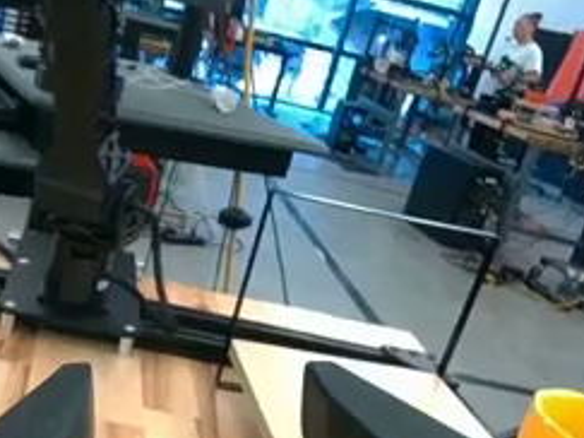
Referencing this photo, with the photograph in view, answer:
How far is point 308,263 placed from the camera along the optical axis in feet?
12.24

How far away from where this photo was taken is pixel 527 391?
10.122 ft

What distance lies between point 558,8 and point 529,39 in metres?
0.38

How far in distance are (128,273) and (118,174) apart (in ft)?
0.52

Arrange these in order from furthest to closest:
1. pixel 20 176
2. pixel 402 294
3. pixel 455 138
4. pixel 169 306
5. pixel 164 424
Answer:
pixel 455 138 → pixel 402 294 → pixel 20 176 → pixel 169 306 → pixel 164 424

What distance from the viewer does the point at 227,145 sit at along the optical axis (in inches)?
45.10

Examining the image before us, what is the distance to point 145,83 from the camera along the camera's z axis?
4.277 feet

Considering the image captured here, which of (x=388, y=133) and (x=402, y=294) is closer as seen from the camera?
(x=402, y=294)

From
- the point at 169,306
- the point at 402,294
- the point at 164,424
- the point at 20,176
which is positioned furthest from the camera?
the point at 402,294

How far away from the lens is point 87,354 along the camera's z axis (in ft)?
2.15

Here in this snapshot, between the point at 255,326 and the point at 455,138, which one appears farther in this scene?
the point at 455,138

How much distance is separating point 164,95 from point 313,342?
24.64 inches

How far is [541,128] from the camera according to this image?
447.9 cm

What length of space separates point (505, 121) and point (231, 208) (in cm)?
351.2

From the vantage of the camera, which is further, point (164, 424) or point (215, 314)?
point (215, 314)

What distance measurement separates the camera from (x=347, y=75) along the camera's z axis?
209.33 inches

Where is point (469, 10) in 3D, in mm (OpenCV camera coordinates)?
(1085, -1315, 5355)

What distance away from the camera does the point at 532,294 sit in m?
4.39

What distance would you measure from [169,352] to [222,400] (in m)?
0.08

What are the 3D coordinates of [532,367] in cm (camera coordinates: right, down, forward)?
(93.4, 59.9, 334.5)

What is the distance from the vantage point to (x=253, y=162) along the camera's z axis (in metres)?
1.17

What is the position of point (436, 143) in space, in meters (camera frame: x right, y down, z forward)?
(0.808, -0.437, 4.872)

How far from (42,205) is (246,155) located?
21.42 inches
